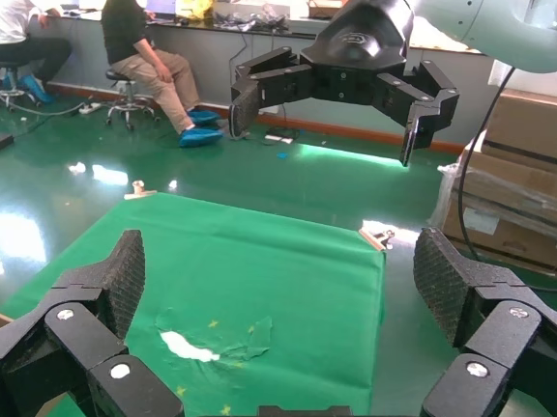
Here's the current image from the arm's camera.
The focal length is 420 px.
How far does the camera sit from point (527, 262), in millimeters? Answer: Close to 2007 millimeters.
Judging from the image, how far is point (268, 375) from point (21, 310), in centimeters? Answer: roughly 40.6 centimeters
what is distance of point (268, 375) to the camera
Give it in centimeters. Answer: 57.2 centimeters or so.
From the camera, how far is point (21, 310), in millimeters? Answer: Somewhere near 640 millimeters.
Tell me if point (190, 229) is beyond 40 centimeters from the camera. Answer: Yes
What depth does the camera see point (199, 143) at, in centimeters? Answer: Its depth is about 313.7 centimeters.
